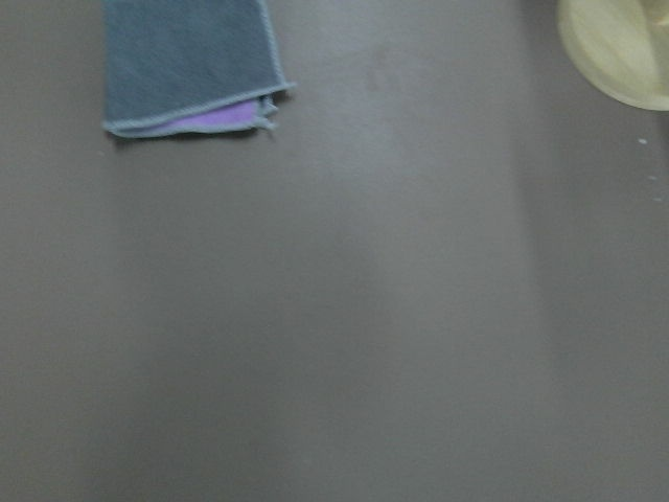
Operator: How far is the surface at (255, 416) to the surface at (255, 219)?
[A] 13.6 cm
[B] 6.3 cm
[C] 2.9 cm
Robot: [A]
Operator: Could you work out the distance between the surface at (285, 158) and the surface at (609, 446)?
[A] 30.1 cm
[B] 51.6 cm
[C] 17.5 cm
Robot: [A]
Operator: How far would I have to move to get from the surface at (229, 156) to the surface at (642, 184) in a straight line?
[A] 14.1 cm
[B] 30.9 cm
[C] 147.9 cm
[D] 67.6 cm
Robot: [B]
